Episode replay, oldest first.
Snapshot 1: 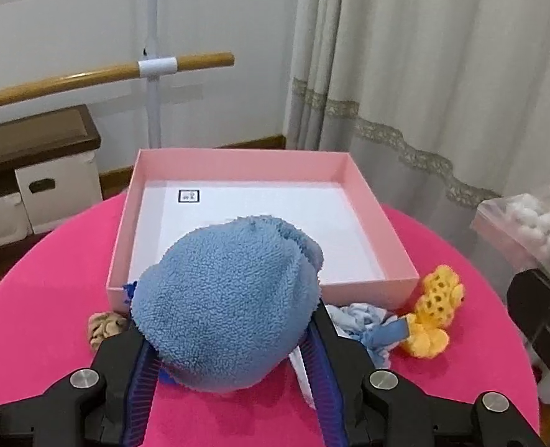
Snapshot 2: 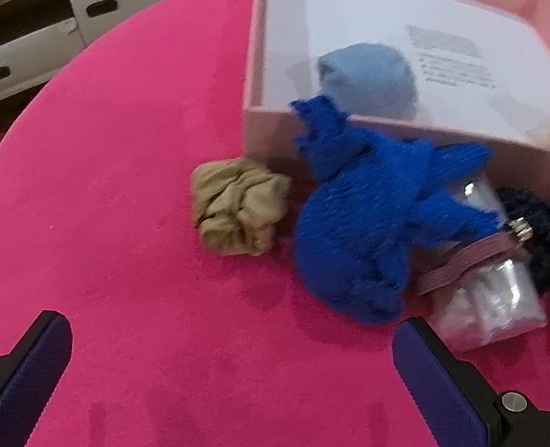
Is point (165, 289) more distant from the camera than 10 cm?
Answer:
yes
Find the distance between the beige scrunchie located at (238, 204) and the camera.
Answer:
15.8 cm
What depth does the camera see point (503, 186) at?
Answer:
17.5 cm
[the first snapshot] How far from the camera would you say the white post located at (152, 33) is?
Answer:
115.7 cm
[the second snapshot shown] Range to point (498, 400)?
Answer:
7.2 cm
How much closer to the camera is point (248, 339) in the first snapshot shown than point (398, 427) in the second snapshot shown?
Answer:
5.7 cm
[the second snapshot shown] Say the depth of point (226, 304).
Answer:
16.6 cm
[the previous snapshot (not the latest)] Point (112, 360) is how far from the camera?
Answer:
7.9 cm
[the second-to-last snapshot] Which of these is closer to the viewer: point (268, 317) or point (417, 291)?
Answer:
point (268, 317)
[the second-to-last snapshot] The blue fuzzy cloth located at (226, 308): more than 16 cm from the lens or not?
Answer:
no
